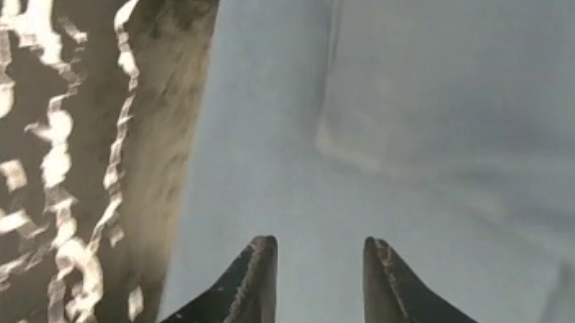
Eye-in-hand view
Prompt: How much distance separates the camera from the cloth @ (526,44)? Give it in centimetres. Tell me briefly.
Response: Roughly 19.0 centimetres.

Prompt: How big is the sideways gap from the hand to the cloth @ (526,44), and which way? Give it in centimetres. Tell me briefly.
Response: 6.2 centimetres to the right.

